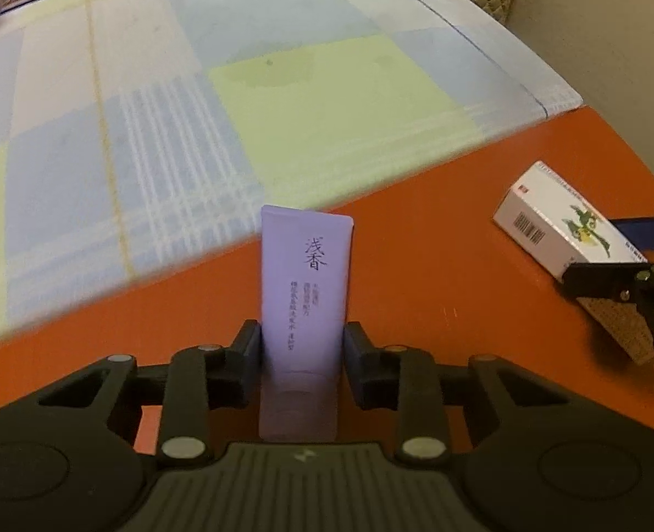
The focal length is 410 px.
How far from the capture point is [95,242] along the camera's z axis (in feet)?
0.60

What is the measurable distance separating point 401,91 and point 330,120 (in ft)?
0.20

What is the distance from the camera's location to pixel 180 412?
0.07m

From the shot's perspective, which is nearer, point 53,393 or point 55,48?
point 53,393

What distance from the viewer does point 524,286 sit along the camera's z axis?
0.653ft

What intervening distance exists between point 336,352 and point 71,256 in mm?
139

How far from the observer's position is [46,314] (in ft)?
0.53

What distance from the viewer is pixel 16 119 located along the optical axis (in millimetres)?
211

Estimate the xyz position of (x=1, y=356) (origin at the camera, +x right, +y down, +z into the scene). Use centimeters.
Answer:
(-15.5, 4.8, 14.8)

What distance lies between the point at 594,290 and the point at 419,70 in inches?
7.68

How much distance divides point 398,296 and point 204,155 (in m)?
0.13

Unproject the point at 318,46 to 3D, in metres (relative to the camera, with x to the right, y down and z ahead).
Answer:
(-0.005, -0.160, 0.270)

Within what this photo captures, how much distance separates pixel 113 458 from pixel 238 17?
1.067ft

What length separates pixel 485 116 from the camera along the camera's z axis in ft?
0.84

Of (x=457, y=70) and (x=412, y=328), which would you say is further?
(x=457, y=70)

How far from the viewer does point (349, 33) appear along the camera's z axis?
0.929 ft

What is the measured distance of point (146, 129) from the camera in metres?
0.22

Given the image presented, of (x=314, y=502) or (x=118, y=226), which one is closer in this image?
(x=314, y=502)

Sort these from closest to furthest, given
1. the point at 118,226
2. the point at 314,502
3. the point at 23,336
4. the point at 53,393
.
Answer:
1. the point at 314,502
2. the point at 53,393
3. the point at 23,336
4. the point at 118,226

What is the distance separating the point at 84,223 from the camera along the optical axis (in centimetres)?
18.5

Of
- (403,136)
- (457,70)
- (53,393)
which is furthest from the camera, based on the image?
(457,70)

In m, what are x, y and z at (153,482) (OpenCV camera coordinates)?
(-0.026, 0.034, 0.053)

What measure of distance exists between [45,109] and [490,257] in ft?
0.98
